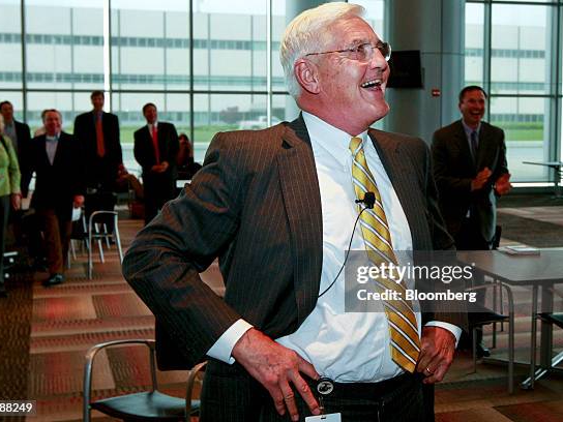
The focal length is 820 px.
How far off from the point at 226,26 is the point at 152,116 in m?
6.39

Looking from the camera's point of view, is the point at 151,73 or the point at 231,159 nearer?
the point at 231,159

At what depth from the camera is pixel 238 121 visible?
17.1 m

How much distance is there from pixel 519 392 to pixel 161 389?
213 cm

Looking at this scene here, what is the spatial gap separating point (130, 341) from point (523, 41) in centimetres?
1709

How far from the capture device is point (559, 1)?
18609 millimetres

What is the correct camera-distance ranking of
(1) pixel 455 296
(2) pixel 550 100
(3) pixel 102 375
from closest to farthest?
1. (1) pixel 455 296
2. (3) pixel 102 375
3. (2) pixel 550 100

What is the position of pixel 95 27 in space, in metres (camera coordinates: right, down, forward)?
(-3.64, -3.60, 16.14)

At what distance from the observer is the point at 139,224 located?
42.4ft

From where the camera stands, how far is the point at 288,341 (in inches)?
71.7

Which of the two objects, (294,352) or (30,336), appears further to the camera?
(30,336)

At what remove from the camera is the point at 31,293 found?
7842 millimetres

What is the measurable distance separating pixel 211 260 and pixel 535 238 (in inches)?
394

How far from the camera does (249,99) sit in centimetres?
1710

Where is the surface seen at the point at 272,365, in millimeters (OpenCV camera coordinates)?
(-18, 314, 1669)

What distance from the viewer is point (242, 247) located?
5.97ft

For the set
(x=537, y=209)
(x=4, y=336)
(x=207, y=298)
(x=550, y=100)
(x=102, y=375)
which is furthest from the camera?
(x=550, y=100)

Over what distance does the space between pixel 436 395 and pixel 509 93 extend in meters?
14.9

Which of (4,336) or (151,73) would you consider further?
(151,73)

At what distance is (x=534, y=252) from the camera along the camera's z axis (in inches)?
203

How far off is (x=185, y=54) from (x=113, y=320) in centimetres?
1085

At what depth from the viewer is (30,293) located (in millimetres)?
7842

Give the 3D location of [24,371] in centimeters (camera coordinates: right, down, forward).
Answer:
(-165, 103, 529)
